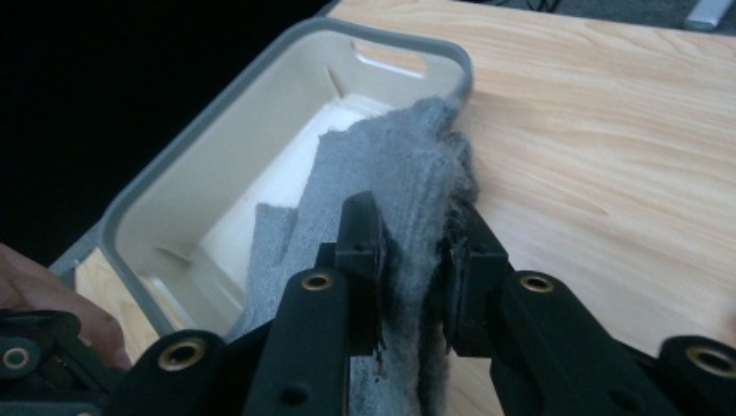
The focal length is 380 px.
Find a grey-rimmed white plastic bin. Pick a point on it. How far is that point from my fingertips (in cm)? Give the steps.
Where the fingertips would meet: pixel (396, 236), depth ≈ 11.2 cm
Grey-rimmed white plastic bin: pixel (341, 71), depth ≈ 37.4 cm
Ahead = object depth − fingertip depth = 37.4 − 11.2 = 26.2 cm
Right of the fingertips ≈ -3.4 cm
Down from the fingertips ≈ -14.5 cm
Distance = √(ahead² + right² + down²) = √(26.2² + (-3.4)² + (-14.5)²) = 30.1 cm
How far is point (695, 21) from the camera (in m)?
1.01
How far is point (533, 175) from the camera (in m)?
0.29
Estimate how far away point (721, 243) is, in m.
0.23
